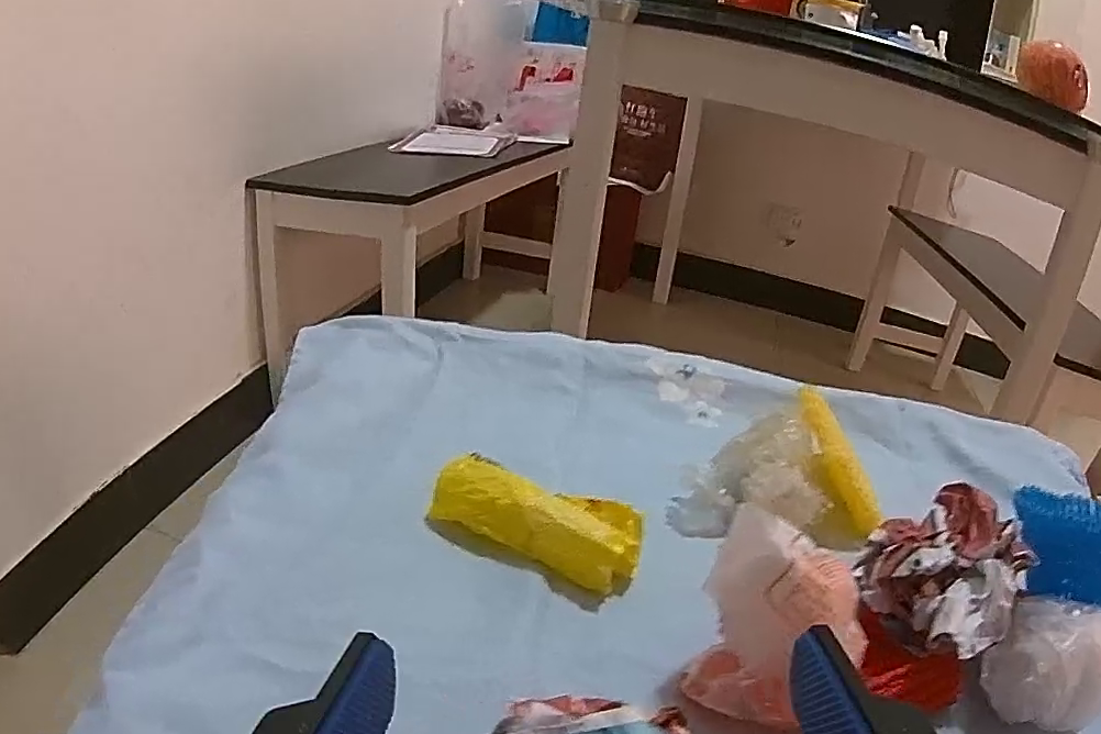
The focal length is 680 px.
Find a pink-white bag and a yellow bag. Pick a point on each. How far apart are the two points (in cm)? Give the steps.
Pink-white bag: pixel (769, 588), depth ≈ 20.0 cm
Yellow bag: pixel (534, 521), depth ≈ 27.6 cm
Offset across the image ≈ 7.9 cm
Depth offset = 27.6 - 20.0 = 7.6 cm
Distance = √(offset across the image² + depth offset²) = √(7.9² + 7.6²) = 11.0 cm
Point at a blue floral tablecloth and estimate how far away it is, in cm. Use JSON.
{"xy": [413, 438], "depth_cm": 33.5}
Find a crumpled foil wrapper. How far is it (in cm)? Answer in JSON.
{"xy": [942, 578], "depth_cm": 22.7}
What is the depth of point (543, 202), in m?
1.759
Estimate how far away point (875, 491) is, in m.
0.361
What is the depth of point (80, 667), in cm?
65.7
